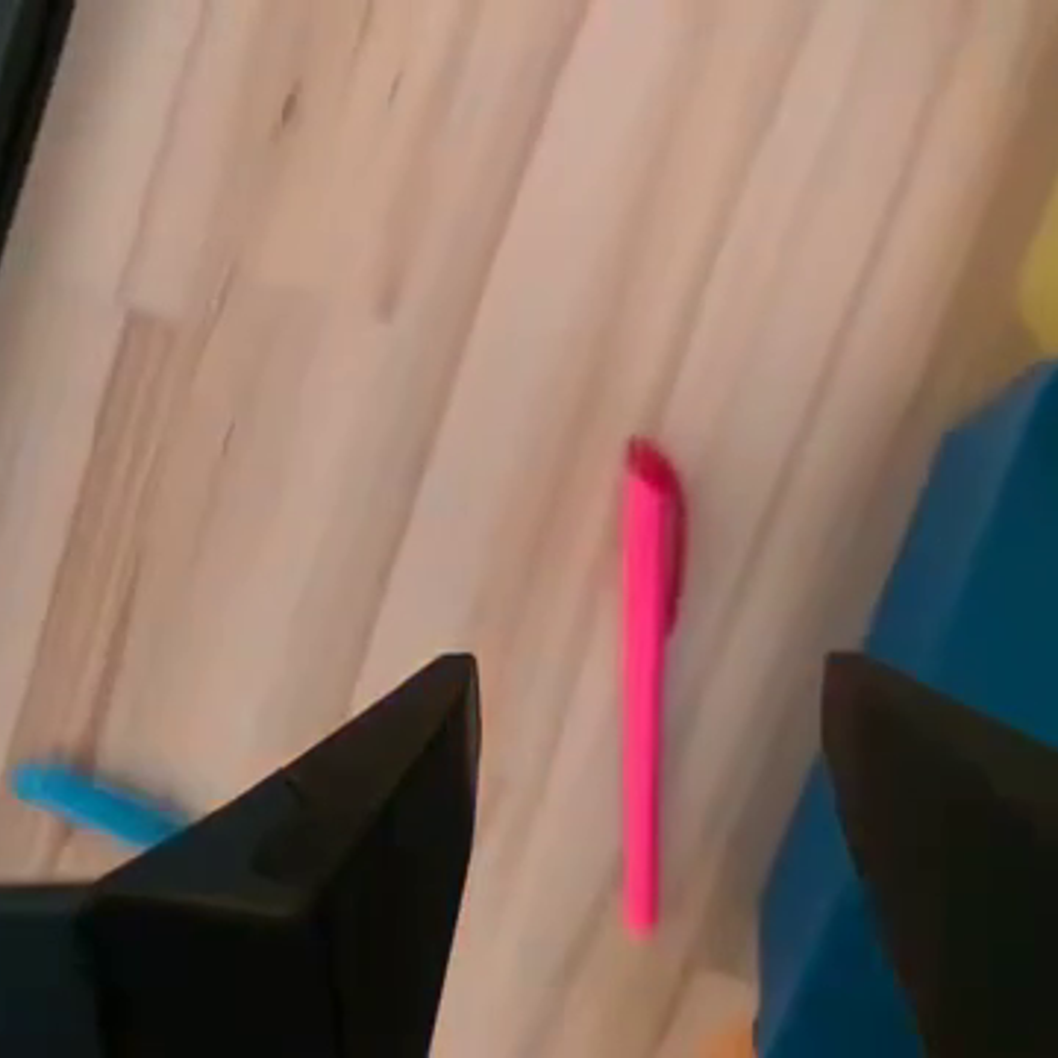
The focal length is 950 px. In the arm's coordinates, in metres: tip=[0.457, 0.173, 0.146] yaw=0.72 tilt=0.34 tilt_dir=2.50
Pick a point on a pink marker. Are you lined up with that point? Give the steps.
Pink marker: pixel (645, 677)
Spot straight below the gripper: (651, 600)
Error right in the picture ≈ -0.002 m
Error up in the picture ≈ -0.022 m
Picture right, in the arm's axes = (cos(yaw), sin(yaw)) = (cos(0.72), sin(0.72)) = (0.752, 0.659)
Picture up, in the arm's axes = (-sin(yaw), cos(yaw)) = (-0.659, 0.752)
Move = error right · picture right + error up · picture up = -0.002 · (0.752, 0.659) + (-0.022) · (-0.659, 0.752) = (0.013, -0.018) m
Goal = tip + move = (0.457, 0.173) + (0.013, -0.018) = (0.470, 0.155) m
Length of the move = √(0.013² + (-0.018)²) = 0.022 m
Lined up (within 0.02 m)? 0.022 ≥ 0.02, so no
